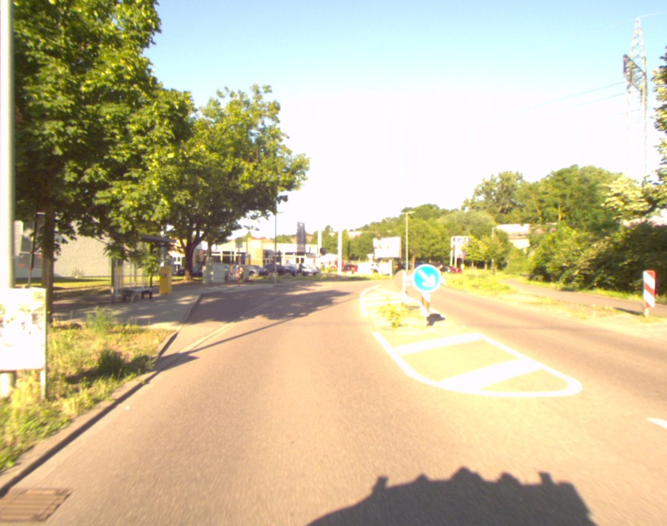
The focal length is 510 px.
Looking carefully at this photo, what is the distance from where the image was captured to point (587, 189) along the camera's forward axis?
219 ft

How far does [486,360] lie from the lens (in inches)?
339

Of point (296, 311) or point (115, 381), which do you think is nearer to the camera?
point (115, 381)

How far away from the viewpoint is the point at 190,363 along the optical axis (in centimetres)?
860

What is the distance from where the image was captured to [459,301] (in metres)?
21.5

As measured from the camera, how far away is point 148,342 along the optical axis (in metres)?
9.98

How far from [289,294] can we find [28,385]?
19.9 m

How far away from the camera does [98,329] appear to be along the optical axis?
31.0 feet

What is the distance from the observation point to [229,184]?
108ft

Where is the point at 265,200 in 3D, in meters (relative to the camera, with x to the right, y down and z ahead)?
(-5.58, -4.77, 38.60)

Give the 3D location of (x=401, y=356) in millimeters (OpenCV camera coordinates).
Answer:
(1061, 1610, 8862)

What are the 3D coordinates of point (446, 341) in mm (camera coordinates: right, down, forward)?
(2137, 1585, 10491)

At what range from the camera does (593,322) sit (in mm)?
14983

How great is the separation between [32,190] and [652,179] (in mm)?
20688

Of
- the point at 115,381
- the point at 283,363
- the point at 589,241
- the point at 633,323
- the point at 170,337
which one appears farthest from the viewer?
the point at 589,241

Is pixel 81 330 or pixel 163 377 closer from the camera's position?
pixel 163 377

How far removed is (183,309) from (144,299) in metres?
3.49

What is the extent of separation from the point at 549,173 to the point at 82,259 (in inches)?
2329

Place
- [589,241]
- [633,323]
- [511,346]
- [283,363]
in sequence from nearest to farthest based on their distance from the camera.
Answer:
1. [283,363]
2. [511,346]
3. [633,323]
4. [589,241]

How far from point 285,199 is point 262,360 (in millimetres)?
31951

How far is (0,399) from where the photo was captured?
16.5 feet

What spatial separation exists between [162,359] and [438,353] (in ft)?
16.2

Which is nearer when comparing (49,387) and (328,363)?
(49,387)
